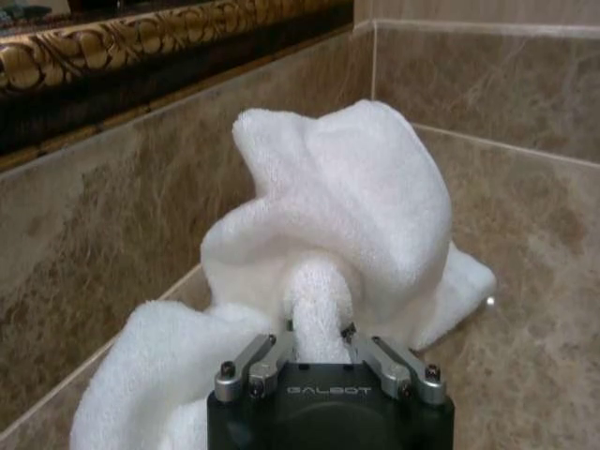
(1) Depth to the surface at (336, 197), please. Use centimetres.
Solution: That's 19.9 cm.
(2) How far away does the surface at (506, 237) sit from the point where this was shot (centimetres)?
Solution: Close to 30.9 cm.
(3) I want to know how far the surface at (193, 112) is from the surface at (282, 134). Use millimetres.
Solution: Somewhere around 89 mm.
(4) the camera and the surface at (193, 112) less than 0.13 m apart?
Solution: No
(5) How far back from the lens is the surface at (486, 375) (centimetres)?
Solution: Close to 21.2 cm.
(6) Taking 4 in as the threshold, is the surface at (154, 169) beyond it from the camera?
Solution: Yes
